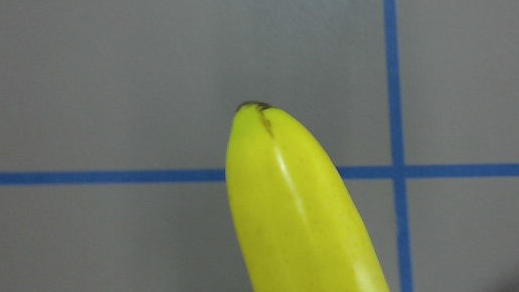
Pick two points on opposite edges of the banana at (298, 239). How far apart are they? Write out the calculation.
Physical span ≈ 4.0 cm
Endpoints: (244, 258), (361, 219)
Apparent span = √((361 − 244)² + (258 − 219)²) = 123 px
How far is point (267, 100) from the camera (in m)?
0.379
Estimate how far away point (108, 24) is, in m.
0.391
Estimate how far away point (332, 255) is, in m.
0.139
